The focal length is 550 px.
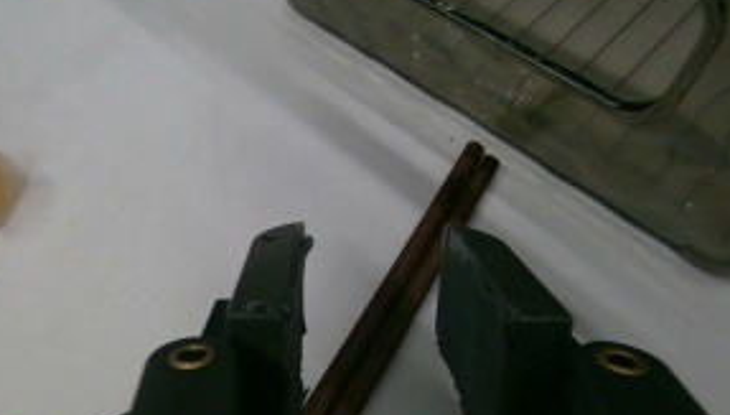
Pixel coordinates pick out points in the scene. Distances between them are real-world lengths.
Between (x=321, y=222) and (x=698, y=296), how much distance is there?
0.284 ft

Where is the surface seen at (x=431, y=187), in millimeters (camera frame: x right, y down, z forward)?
(17, -5, 144)

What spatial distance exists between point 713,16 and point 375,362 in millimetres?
86

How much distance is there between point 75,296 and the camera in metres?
0.133

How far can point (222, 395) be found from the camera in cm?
5.9

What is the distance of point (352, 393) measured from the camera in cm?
11.6

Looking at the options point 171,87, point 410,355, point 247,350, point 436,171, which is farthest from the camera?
point 171,87

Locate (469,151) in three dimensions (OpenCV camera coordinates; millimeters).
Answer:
(26, -14, 144)

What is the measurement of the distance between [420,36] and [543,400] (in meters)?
0.097

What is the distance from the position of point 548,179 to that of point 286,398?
97 millimetres

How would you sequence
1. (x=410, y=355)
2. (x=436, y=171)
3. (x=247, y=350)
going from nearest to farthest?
(x=247, y=350), (x=410, y=355), (x=436, y=171)

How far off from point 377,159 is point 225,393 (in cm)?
9.7

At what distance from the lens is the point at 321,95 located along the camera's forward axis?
0.161 meters

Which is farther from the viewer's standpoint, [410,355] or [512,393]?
[410,355]

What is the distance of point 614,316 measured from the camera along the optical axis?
0.125 m

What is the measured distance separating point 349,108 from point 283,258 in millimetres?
82

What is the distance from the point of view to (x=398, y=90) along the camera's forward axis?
0.524 ft

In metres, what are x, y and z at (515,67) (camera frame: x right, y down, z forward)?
(0.033, -0.031, 0.127)

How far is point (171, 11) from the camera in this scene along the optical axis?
0.183m

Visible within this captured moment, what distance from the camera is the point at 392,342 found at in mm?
122

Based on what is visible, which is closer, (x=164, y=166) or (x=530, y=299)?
(x=530, y=299)

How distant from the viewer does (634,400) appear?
0.062 metres

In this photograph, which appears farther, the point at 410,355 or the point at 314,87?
the point at 314,87
